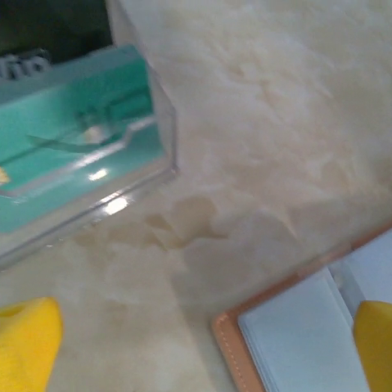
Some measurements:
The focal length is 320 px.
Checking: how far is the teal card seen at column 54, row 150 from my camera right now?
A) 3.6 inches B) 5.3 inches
B
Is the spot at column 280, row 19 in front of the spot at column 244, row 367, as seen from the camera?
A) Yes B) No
B
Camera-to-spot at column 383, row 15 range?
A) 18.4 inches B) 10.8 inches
B
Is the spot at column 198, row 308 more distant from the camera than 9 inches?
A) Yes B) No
B
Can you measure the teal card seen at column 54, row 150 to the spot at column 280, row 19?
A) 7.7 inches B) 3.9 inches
A
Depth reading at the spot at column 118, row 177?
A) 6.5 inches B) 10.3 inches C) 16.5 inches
A
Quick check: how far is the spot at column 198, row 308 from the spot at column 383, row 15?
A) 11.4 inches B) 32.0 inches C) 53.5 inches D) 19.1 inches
A
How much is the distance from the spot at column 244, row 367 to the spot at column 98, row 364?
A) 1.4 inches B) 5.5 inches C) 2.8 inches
C
